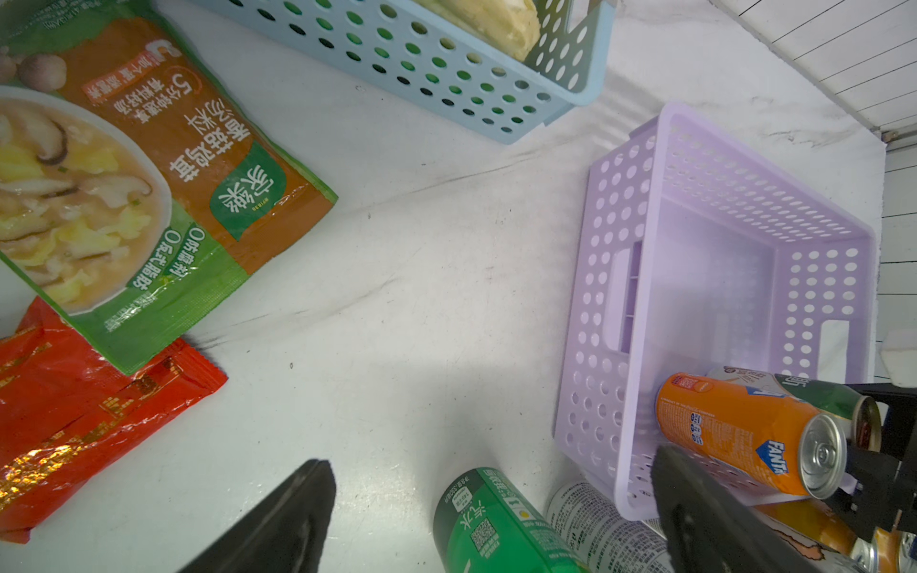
**Alignment to the green can seen at column 492, row 534, two components please: lateral and vertical. I need it in centimetres.**
The offset is 1 cm to the right and 11 cm down.

**What's the straight-line gap from fingertip to the basket seen at column 724, row 261? I need it in centimetres.**
About 39 cm from the basket seen at column 724, row 261.

**Distance of the small orange metal can seen at column 759, row 430 from the lens? I need it in centimetres.**
It's about 23 cm away.

**left or right for the soup packet seen at column 154, row 197**
I'm going with left.

**How far do I shift left or right to line up with the small orange metal can seen at column 759, row 430? I need it in centimetres.**
About 20 cm to the right.

**For the soup packet seen at column 154, row 197, give the up-or-down offset from the gripper's boresight in the wrist image. I need it in centimetres.**
5 cm up in the tool frame.

**If the gripper moves 7 cm in the direction it points, is it still short of the green can seen at column 492, row 534, or not?**
No

